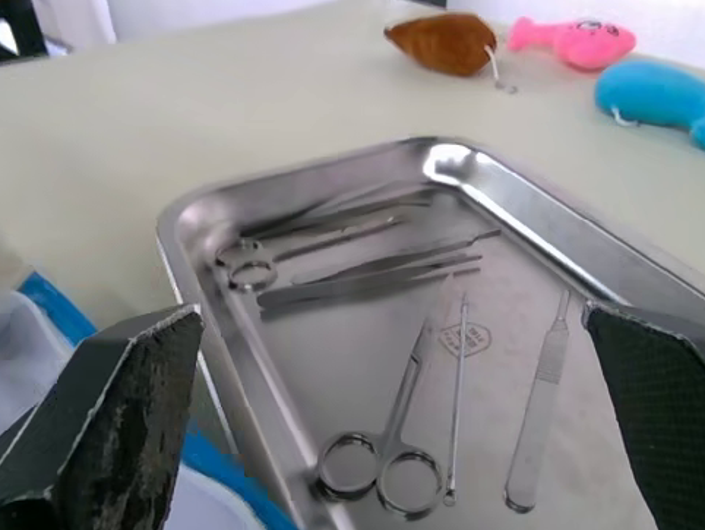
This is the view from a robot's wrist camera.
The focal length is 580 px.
From where the picture was taken, the surface at (79, 404) is about 6 cm away.
From the look of it, the surface at (604, 116) is 48 cm from the camera.
From the camera, the surface at (271, 273) is more distant than the surface at (120, 520) by 22 cm.
In this image, the depth of the surface at (179, 378) is roughly 9 cm.
